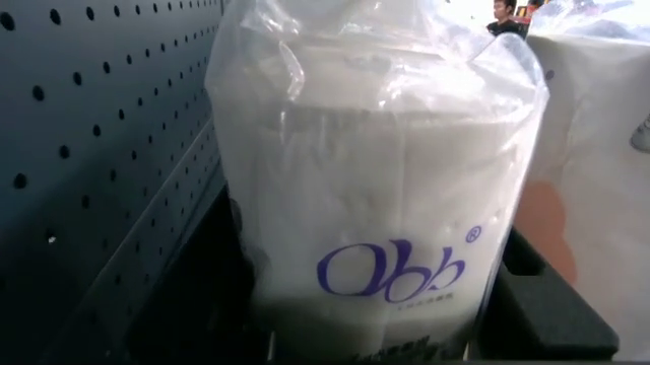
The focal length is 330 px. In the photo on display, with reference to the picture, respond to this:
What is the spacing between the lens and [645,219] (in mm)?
188

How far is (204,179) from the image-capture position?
356 millimetres

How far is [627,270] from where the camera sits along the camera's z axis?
200mm
